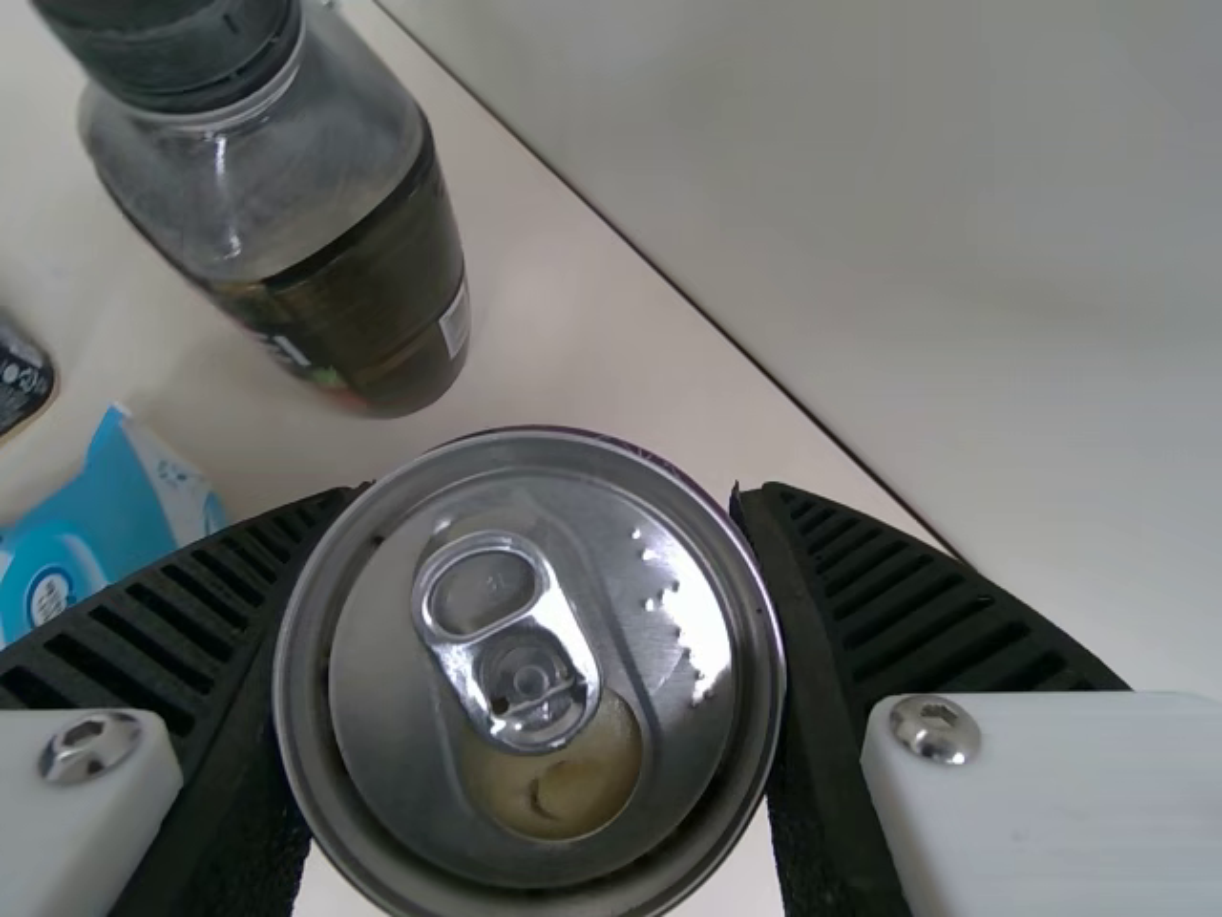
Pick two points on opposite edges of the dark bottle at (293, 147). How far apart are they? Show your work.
True span ≈ 6.1 cm
Edge pixels: (168, 260), (383, 67)
Span in the image = sqrt((383 - 168)^2 + (260 - 67)^2) = 289 px
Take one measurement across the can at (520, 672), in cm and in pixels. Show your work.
True span ≈ 5.5 cm
Edge pixels: (275, 672), (783, 672)
Span in the image = 783 - 275 = 508 px
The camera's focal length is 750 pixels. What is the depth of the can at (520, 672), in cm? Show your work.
Distance from the camera = focal length * true span / span in the image = 750 * 5.5 / 508 = 8.1 cm
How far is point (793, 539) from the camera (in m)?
0.100
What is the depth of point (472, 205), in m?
0.290
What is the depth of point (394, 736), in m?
0.080
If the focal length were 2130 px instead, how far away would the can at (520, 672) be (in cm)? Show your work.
Distance from the camera = focal length * true span / span in the image = 2130 * 5.5 / 508 = 23.1 cm
